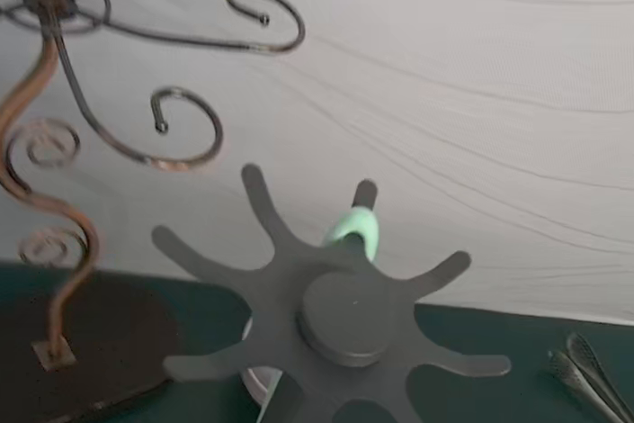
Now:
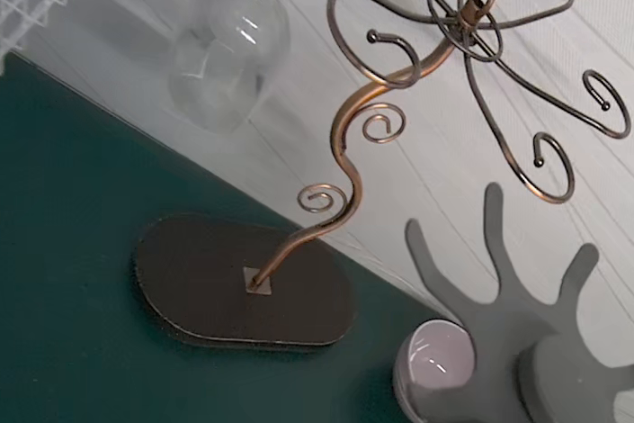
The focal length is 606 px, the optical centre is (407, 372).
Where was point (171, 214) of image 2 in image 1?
out of view
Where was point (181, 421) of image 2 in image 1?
out of view
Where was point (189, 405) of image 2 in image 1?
out of view
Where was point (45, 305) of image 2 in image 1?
out of view
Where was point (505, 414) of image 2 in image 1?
moved
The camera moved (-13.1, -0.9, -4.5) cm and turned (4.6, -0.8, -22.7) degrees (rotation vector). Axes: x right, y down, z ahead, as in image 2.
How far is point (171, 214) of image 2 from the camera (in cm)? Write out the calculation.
Match in image 1: out of view, so can't triangulate
Estimated depth ~ 56.3 cm
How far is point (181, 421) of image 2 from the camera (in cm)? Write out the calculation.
Match in image 1: out of view, so can't triangulate
Estimated depth ~ 49.9 cm
